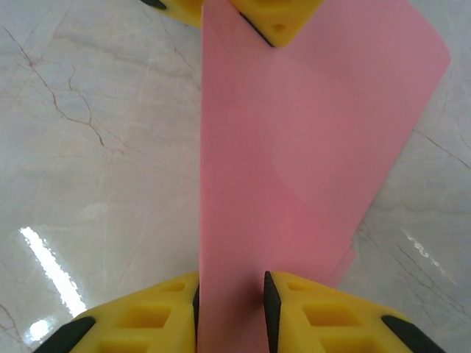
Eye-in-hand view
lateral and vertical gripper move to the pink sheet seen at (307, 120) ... 3.4 centimetres to the right and 3.6 centimetres up
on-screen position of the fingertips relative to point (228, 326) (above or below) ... above
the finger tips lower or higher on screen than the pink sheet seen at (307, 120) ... lower
